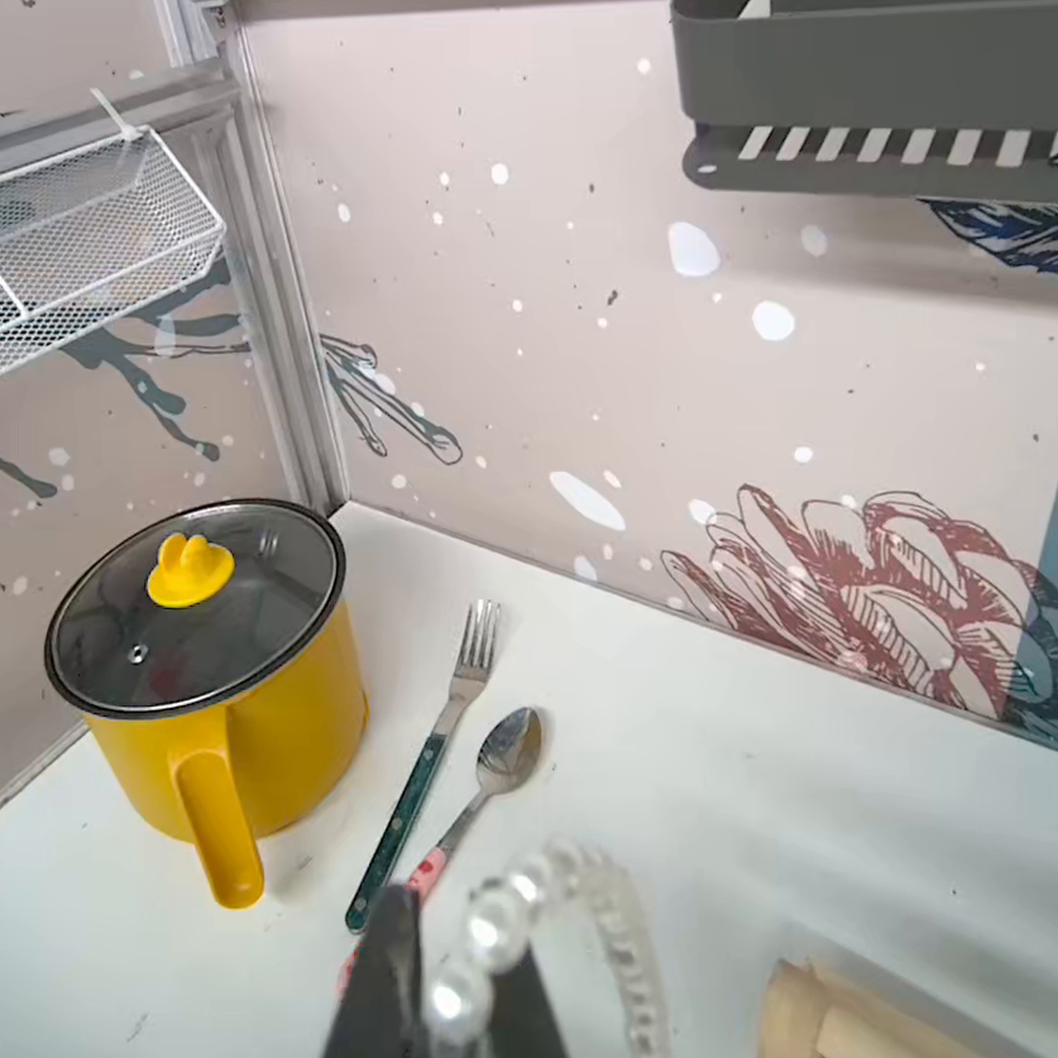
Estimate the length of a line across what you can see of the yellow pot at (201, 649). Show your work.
True span ≈ 18.8 cm
Edges: (144, 531), (320, 801)
Span in pixels = √((320 − 144)² + (801 − 531)²) = 322 px
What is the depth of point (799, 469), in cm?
53.1
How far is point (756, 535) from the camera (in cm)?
56.9
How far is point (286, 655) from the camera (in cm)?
44.7
